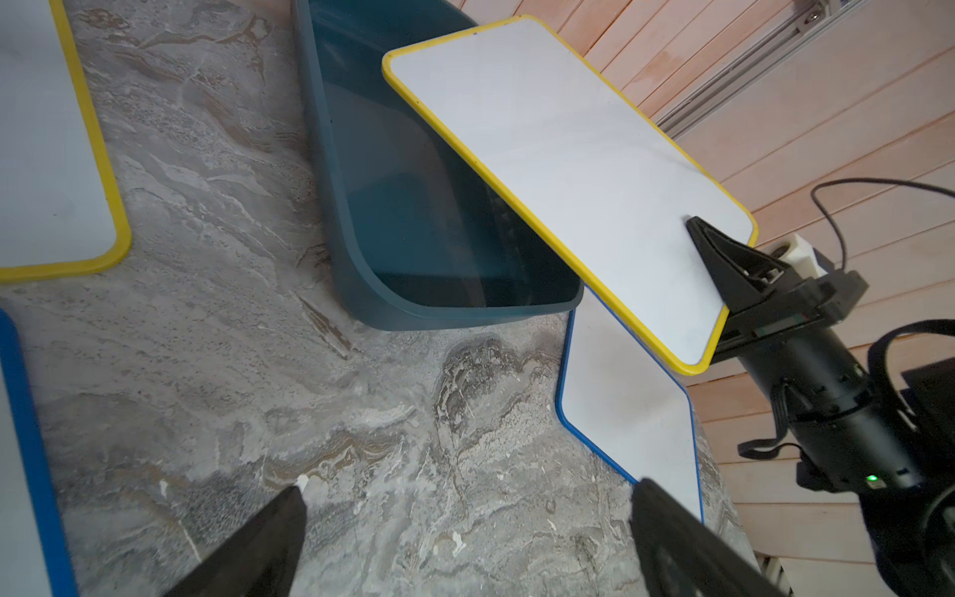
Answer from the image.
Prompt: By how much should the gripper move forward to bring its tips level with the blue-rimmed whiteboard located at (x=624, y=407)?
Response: 26.3 cm

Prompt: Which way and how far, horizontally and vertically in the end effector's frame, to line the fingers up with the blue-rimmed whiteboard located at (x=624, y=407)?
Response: 19.9 cm to the right and 21.3 cm down

